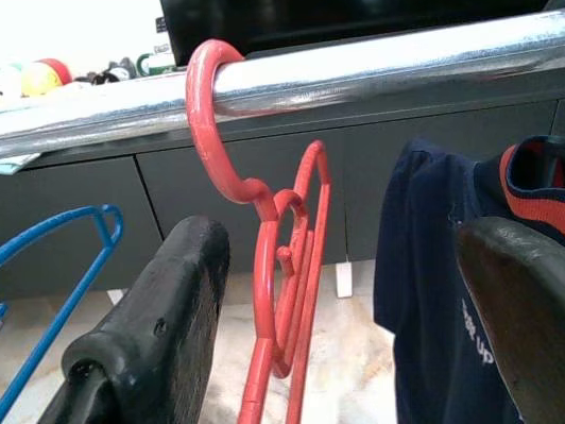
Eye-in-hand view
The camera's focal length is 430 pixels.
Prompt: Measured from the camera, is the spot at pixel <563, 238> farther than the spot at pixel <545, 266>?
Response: yes

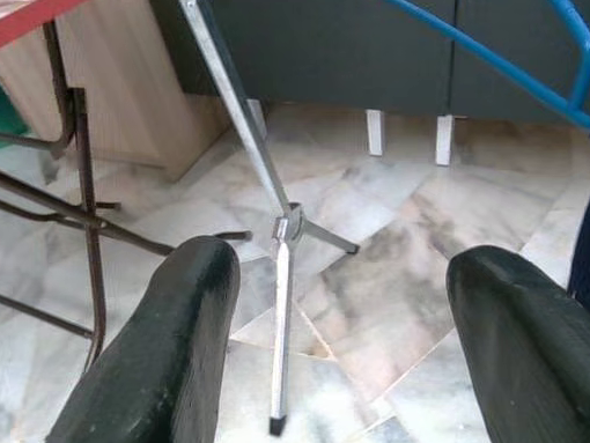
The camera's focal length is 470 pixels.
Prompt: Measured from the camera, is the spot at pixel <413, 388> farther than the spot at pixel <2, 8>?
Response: yes

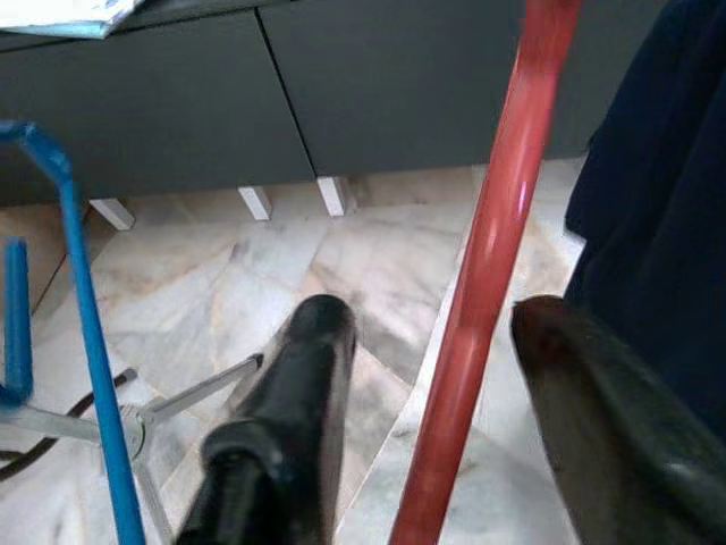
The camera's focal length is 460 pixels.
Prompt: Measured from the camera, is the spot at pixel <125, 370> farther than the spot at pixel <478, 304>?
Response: yes

